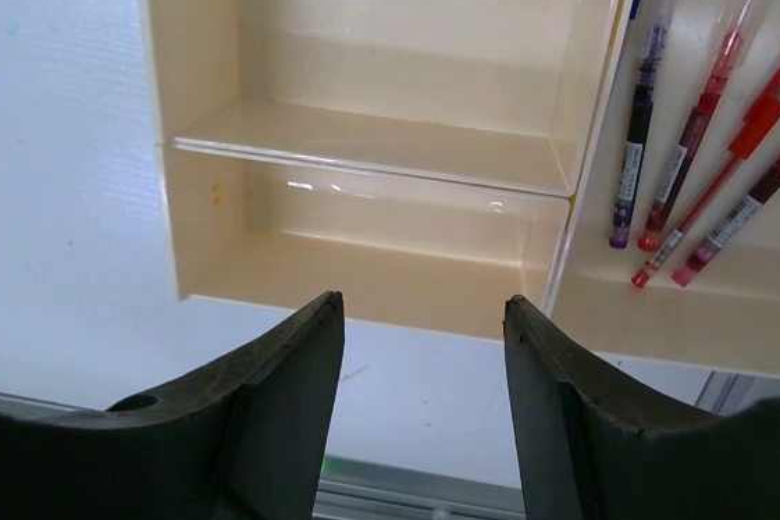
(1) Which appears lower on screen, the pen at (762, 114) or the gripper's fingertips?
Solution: the gripper's fingertips
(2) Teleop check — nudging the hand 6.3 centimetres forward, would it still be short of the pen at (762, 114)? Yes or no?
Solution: yes
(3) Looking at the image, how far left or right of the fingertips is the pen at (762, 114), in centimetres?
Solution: right 15.6 centimetres
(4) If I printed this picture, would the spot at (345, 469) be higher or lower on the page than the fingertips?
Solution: lower
